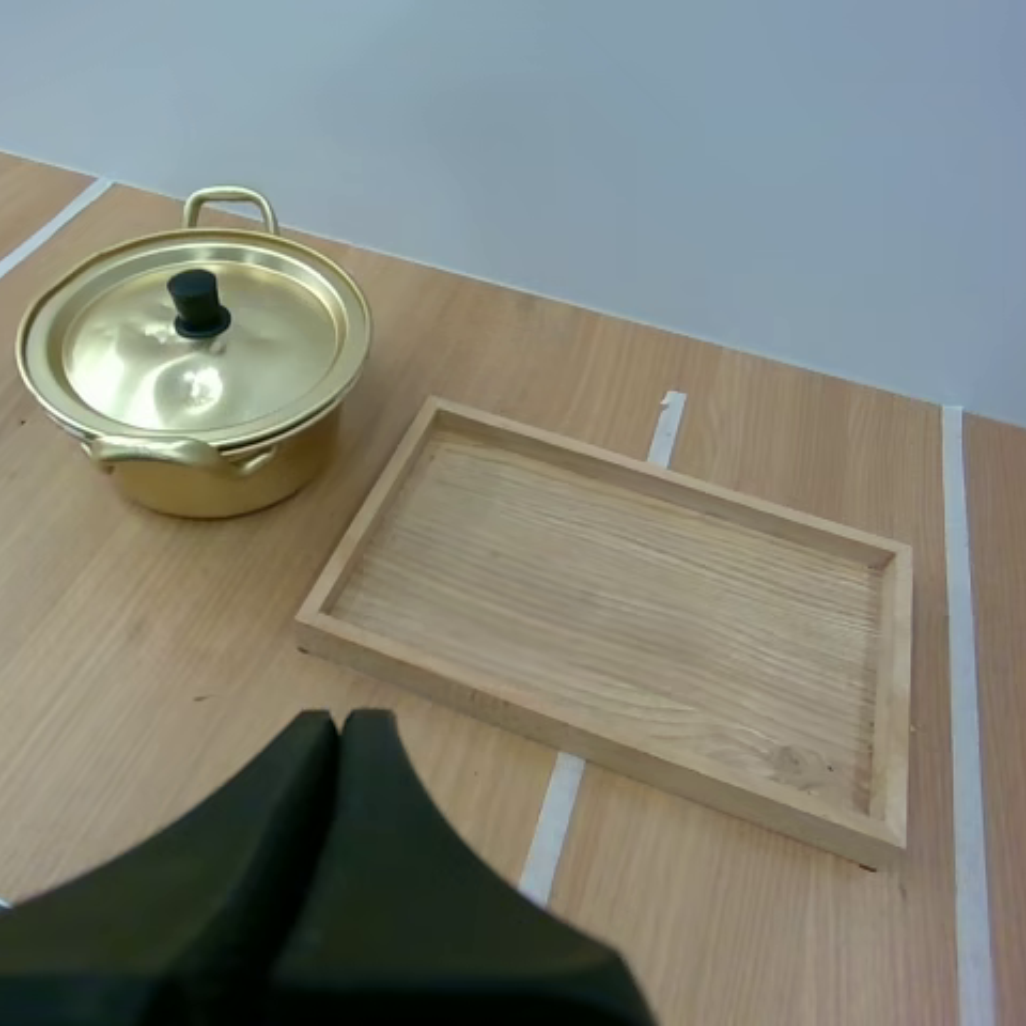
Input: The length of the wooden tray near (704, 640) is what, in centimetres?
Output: 25.8 cm
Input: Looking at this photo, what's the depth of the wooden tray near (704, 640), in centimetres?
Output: 38.6 cm
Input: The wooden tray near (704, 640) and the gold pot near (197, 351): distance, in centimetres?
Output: 27.5 cm
